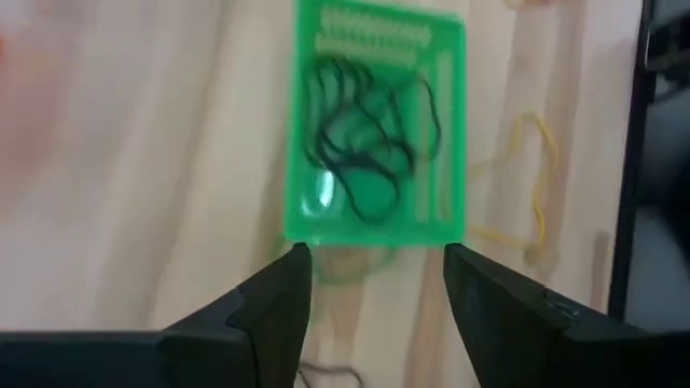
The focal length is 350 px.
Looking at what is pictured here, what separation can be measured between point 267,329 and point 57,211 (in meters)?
0.23

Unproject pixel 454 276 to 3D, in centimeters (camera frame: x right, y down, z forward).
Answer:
(3.0, 2.2, 9.8)

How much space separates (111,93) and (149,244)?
102mm

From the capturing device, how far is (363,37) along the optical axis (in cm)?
24.1

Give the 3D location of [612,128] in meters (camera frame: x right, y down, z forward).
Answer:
(0.254, -0.066, 0.331)

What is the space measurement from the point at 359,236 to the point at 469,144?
0.472 feet

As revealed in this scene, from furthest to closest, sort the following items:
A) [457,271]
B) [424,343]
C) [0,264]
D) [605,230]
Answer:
[605,230] → [424,343] → [0,264] → [457,271]

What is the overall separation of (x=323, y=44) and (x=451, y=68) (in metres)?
0.09

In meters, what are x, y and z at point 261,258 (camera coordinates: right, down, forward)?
(-0.061, 0.043, 0.244)

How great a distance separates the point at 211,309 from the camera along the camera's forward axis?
2.54 inches

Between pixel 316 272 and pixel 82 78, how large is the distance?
0.658 ft

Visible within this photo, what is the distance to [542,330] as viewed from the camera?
0.200 feet

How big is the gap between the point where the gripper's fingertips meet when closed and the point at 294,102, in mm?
123

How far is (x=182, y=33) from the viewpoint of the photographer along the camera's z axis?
9.45 inches

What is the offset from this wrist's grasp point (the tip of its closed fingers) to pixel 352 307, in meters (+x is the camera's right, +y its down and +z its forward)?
(-0.007, 0.063, 0.149)

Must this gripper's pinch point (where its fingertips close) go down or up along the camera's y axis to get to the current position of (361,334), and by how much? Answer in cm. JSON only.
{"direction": "down", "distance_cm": 8.3}

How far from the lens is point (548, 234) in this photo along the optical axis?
0.30 metres

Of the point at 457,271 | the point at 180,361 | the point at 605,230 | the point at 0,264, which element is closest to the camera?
the point at 180,361

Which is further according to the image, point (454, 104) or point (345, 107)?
point (345, 107)

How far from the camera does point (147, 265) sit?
22.6 cm

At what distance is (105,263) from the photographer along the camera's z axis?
220mm

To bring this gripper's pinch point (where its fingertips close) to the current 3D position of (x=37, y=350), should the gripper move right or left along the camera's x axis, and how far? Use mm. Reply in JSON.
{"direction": "left", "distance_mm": 41}

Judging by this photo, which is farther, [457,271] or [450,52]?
[450,52]

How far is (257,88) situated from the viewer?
25.1 centimetres

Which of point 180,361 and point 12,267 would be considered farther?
point 12,267

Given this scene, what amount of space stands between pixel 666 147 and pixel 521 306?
1.321ft

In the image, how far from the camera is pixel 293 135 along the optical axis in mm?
198
